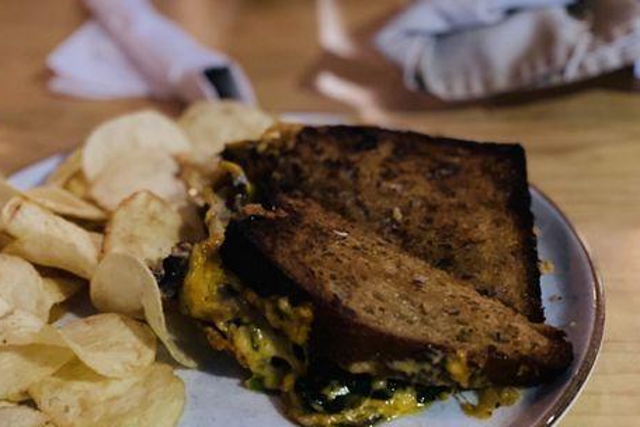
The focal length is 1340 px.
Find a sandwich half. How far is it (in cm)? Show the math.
Pixel: (350, 308)
Opposite edges: (195, 246), (543, 381)
Size in pixels = √((543 − 195)² + (381 − 246)²) = 373 px
Physical size ≈ 11.6 cm
Distance = focal length × physical size / size in pixels = 1340 × 11.6 / 373 = 41.7 cm
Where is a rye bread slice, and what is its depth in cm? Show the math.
Pixel: (388, 302)
Opposite edges: (228, 229), (553, 375)
Size in pixels = √((553 − 228)² + (375 − 229)²) = 356 px
Physical size ≈ 11.0 cm
Distance = focal length × physical size / size in pixels = 1340 × 11.0 / 356 = 41.4 cm
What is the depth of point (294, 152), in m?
0.494
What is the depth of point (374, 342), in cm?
39.9
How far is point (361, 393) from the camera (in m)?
0.408
